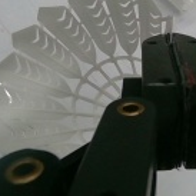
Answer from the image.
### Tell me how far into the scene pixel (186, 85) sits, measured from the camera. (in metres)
I'd estimate 0.086 m.

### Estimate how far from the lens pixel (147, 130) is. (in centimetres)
Around 7.1 cm.

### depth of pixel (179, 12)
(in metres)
Around 0.291 m.

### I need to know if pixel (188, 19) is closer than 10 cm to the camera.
No.

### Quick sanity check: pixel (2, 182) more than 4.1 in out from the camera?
No.

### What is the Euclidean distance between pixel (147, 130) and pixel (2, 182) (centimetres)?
Looks like 3.1 cm.

